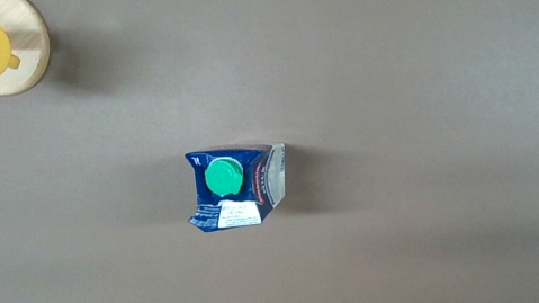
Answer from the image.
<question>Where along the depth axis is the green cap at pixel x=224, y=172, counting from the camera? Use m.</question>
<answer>0.379 m</answer>
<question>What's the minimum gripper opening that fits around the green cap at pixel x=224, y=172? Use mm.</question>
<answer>34 mm</answer>
